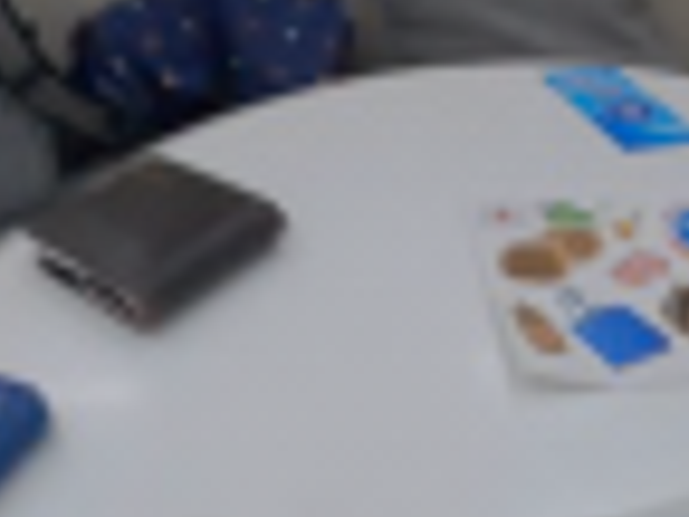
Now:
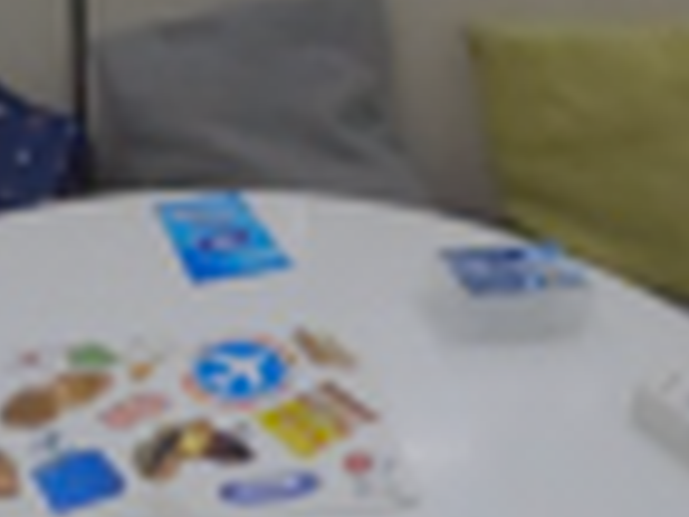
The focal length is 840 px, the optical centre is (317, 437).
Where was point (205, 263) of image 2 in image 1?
[626, 131]
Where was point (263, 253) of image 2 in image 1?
[674, 127]
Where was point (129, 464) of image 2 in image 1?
[663, 320]
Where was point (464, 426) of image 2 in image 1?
out of view
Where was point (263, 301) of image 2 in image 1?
out of view
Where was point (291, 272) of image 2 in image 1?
out of view
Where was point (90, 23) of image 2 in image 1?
out of view
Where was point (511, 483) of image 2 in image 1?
out of view
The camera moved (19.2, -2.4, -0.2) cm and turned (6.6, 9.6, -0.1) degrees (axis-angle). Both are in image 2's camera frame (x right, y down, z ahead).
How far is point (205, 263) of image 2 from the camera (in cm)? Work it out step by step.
Match in image 1: (626, 131)
Lens distortion: too large to triangulate
Depth by eye ~ 55.9 cm
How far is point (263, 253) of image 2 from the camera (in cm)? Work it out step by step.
Match in image 1: (674, 127)
Lens distortion: too large to triangulate
Depth by eye ~ 57.4 cm
